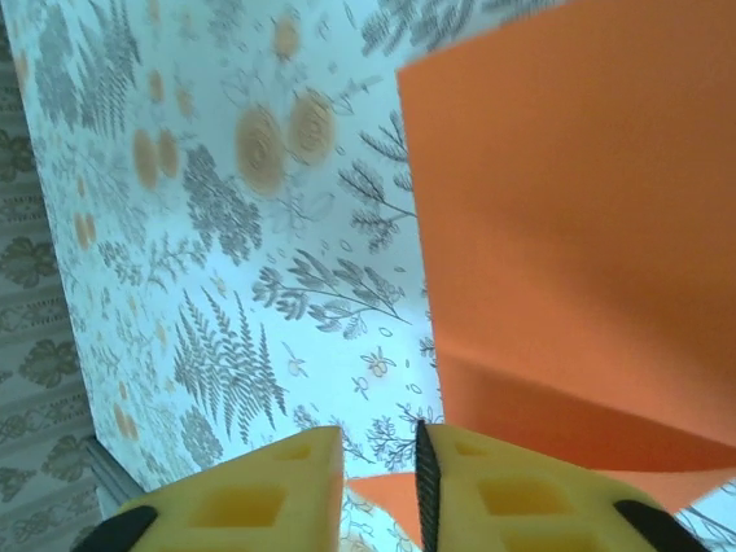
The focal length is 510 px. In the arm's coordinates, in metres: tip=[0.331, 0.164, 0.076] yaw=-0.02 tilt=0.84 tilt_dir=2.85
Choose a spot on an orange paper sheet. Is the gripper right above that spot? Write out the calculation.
Orange paper sheet: pixel (590, 140)
Where the gripper would land: (553, 346)
Offset right in the picture ≈ 0.006 m
Offset up in the picture ≈ 0.054 m
Picture right, in the arm's axes = (cos(yaw), sin(yaw)) = (cos(-0.02), sin(-0.02)) = (1.000, -0.020)
Picture up, in the arm's axes = (-sin(yaw), cos(yaw)) = (0.020, 1.000)
Move = offset right × picture right + offset up × picture up = 0.006 × (1.000, -0.020) + 0.054 × (0.020, 1.000) = (0.007, 0.054) m
Target = tip + move = (0.331, 0.164) + (0.007, 0.054) = (0.338, 0.218) m
Distance to move = √(0.007² + 0.054²) = 0.054 m
Lined up (within 0.02 m)? 0.054 ≥ 0.02, so no
